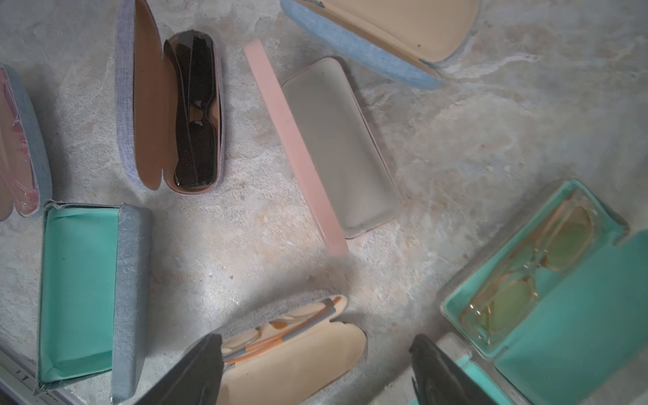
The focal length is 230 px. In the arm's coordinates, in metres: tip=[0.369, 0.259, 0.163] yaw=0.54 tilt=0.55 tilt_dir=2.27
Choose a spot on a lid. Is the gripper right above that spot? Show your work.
Lid: at (93, 304)
Going straight down, the gripper lands at: (330, 274)
Offset right in the picture ≈ -0.244 m
Offset up in the picture ≈ -0.028 m
Picture right, in the arm's axes = (cos(yaw), sin(yaw)) = (cos(0.54), sin(0.54)) = (0.858, 0.514)
Picture up, in the arm's axes = (-sin(yaw), cos(yaw)) = (-0.514, 0.858)
Move = offset right × picture right + offset up × picture up = -0.244 × (0.858, 0.514) + (-0.028) × (-0.514, 0.858) = (-0.195, -0.149) m
New position = tip + move = (0.369, 0.259) + (-0.195, -0.149) = (0.174, 0.110) m
Distance to move = √((-0.195)² + (-0.149)²) = 0.245 m
Lined up (within 0.02 m)? 0.245 ≥ 0.02, so no
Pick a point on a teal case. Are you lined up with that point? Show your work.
Teal case: at (584, 331)
Going straight down, the gripper lands at: (330, 274)
Offset right in the picture ≈ 0.186 m
Offset up in the picture ≈ -0.024 m
Picture right, in the arm's axes = (cos(yaw), sin(yaw)) = (cos(0.54), sin(0.54)) = (0.858, 0.514)
Picture up, in the arm's axes = (-sin(yaw), cos(yaw)) = (-0.514, 0.858)
Move = offset right × picture right + offset up × picture up = 0.186 × (0.858, 0.514) + (-0.024) × (-0.514, 0.858) = (0.172, 0.075) m
New position = tip + move = (0.369, 0.259) + (0.172, 0.075) = (0.541, 0.334) m
Distance to move = √(0.172² + 0.075²) = 0.188 m
Lined up (within 0.02 m)? 0.188 ≥ 0.02, so no
